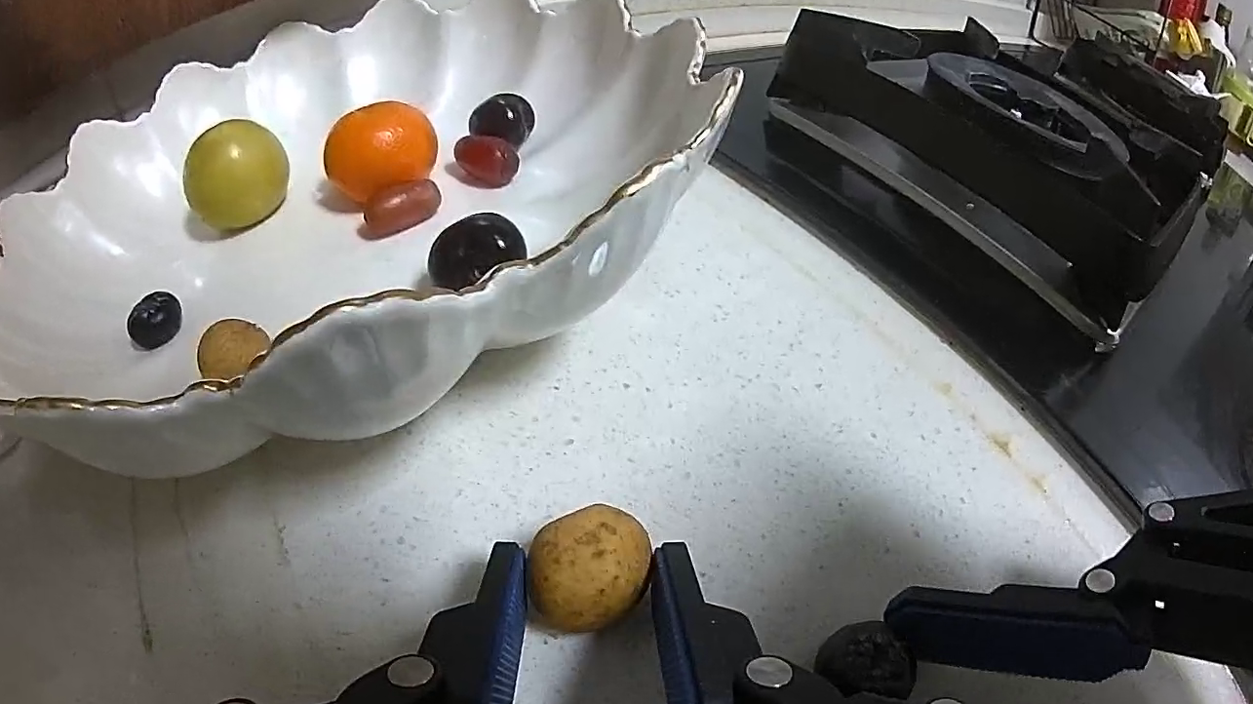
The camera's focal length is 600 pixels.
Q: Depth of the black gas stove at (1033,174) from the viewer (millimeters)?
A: Around 163 millimeters.
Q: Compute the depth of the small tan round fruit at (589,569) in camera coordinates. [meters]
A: About 0.108 meters.
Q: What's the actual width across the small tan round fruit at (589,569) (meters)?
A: About 0.024 meters, judging by the image.
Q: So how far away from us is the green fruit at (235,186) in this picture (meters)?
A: That's 0.199 meters.
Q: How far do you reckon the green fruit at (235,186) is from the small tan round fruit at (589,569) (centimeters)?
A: Around 20.6 centimeters, point to point.
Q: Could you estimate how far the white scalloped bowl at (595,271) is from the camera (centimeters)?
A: Close to 12.3 centimeters.
